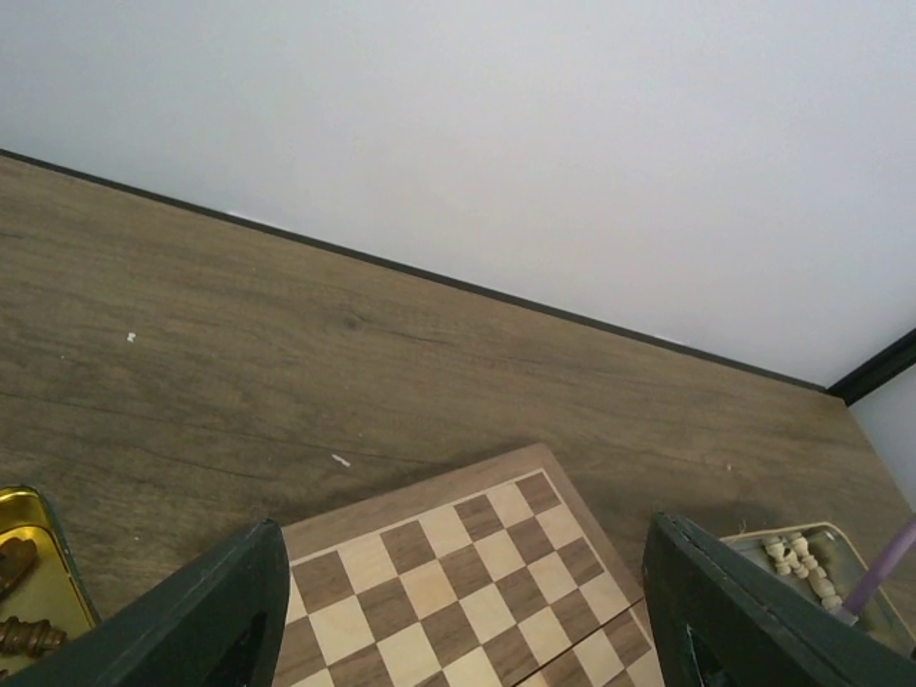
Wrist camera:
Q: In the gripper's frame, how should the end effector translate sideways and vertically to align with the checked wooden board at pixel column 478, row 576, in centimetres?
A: right: 0.9 / down: 22.8
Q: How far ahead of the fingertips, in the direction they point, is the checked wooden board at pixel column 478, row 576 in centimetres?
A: 20.8
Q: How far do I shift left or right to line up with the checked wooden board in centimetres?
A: right: 0.9
